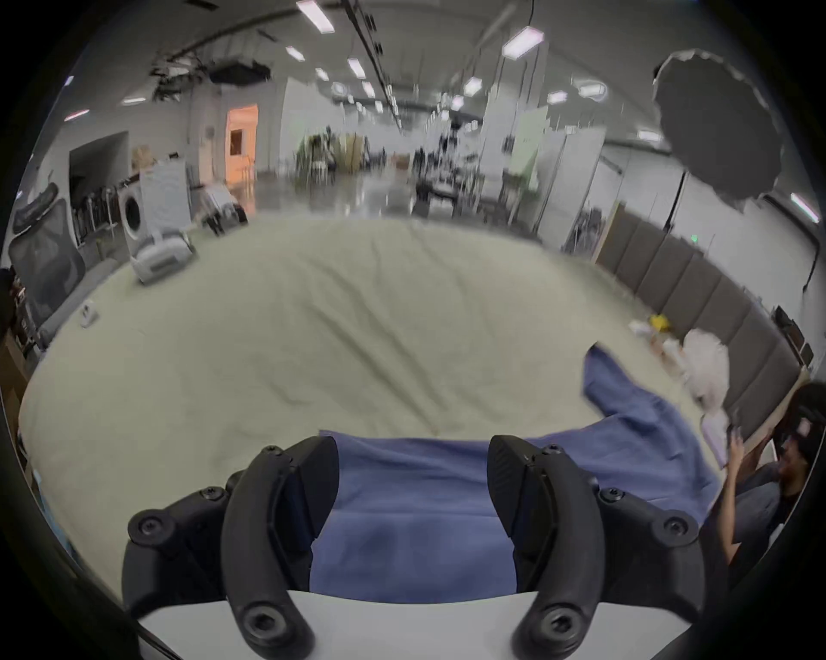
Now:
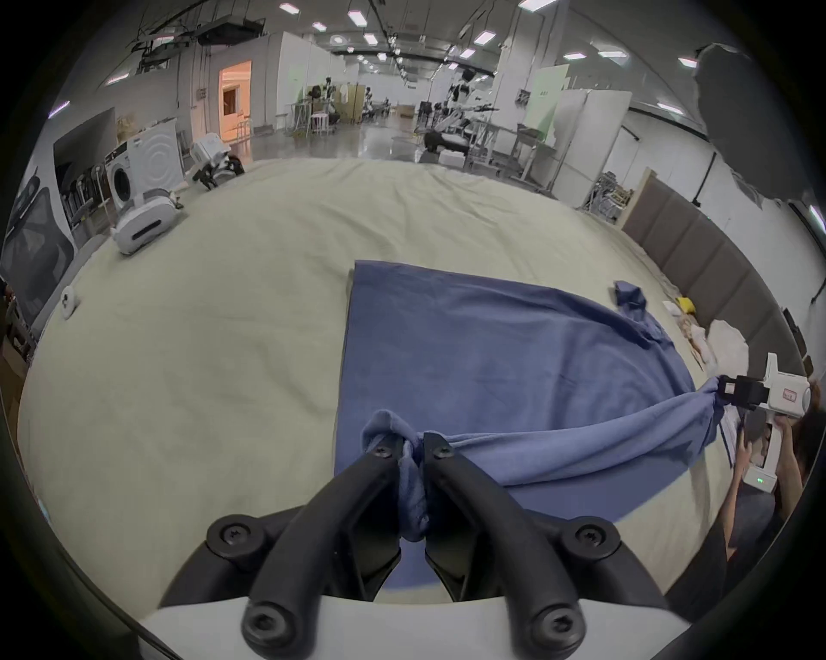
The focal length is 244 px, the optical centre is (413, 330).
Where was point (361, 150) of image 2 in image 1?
[359, 199]
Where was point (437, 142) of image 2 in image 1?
[428, 191]
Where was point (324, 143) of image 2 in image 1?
[322, 193]
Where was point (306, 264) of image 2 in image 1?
[295, 306]
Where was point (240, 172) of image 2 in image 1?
[244, 221]
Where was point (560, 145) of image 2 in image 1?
[543, 187]
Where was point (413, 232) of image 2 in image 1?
[381, 281]
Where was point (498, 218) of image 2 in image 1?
[461, 265]
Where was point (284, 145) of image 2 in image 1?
[285, 192]
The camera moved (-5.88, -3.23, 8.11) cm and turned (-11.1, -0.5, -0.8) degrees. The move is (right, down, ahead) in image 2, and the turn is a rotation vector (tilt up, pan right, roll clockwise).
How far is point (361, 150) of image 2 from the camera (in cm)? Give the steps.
Match in image 1: (359, 199)
Lens distortion: too large to triangulate
Estimated depth ≈ 285.8 cm
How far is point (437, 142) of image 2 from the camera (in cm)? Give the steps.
Match in image 1: (428, 191)
Lens distortion: too large to triangulate
Estimated depth ≈ 290.3 cm
